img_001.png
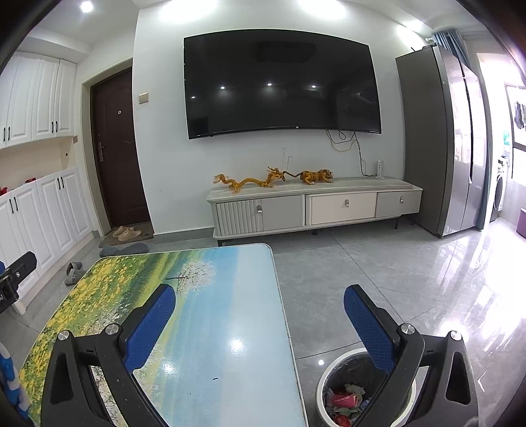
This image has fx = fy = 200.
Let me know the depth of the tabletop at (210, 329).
It's roughly 30 centimetres from the lens.
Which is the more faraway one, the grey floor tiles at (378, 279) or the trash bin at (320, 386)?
My answer is the grey floor tiles.
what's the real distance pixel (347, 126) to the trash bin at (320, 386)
165 centimetres or so.
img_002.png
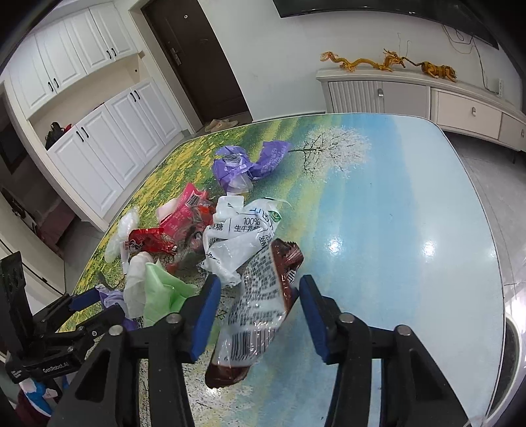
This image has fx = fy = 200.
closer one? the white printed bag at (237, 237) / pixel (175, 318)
Should be pixel (175, 318).
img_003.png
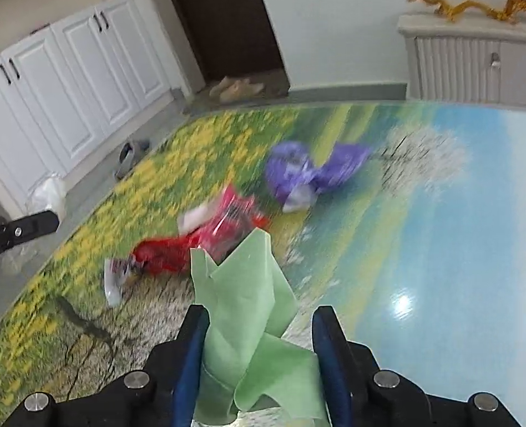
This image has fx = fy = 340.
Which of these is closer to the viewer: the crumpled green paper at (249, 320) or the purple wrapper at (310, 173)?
The crumpled green paper is in front.
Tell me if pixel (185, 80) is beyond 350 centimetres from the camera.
no
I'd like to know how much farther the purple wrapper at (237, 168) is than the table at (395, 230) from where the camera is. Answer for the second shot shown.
That's about 8 centimetres.
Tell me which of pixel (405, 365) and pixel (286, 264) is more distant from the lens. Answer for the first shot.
The farther one is pixel (286, 264).
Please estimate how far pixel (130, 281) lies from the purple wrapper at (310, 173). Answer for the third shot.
Straight line: 19 centimetres.
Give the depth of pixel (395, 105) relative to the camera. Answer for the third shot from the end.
Roughly 134 centimetres.
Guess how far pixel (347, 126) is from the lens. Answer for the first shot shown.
135 centimetres, roughly.
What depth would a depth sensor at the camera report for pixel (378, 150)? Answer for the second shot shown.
21 centimetres or so.
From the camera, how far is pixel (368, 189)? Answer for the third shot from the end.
About 135 centimetres.
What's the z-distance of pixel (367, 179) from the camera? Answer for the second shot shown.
18 centimetres from the camera.
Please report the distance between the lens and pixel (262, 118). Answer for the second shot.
About 141 centimetres.
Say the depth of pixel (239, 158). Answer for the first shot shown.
Roughly 145 centimetres from the viewpoint.
